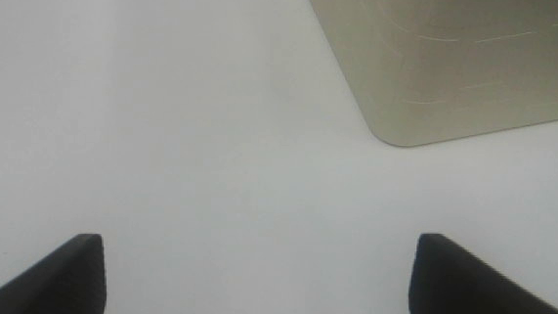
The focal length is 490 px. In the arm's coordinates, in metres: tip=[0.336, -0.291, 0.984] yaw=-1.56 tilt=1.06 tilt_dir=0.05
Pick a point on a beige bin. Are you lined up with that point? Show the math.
Beige bin: at (446, 19)
Going straight down, the gripper lands: below the image
Error right in the image ≈ 0.121 m
Error up in the image ≈ 0.214 m
Image right, in the arm's axes = (cos(yaw), sin(yaw)) = (cos(-1.56), sin(-1.56)) = (0.011, -1.000)
Image up, in the arm's axes = (-sin(yaw), cos(yaw)) = (1.000, 0.011)
Move = error right × image right + error up × image up = 0.121 × (0.011, -1.000) + 0.214 × (1.000, 0.011) = (0.215, -0.119) m
New position = tip + move = (0.336, -0.291) + (0.215, -0.119) = (0.551, -0.410) m
Distance to move = √(0.215² + (-0.119)²) = 0.246 m
Lined up (within 0.02 m)? 0.246 ≥ 0.02, so no
